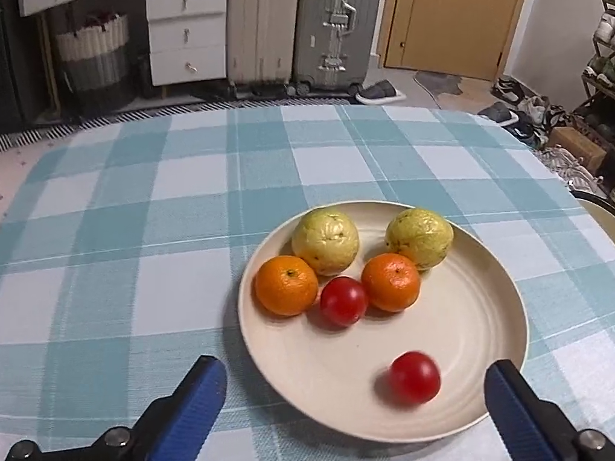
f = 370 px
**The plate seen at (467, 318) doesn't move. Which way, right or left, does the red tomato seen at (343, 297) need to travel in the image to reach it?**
right

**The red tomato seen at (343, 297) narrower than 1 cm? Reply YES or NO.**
NO.

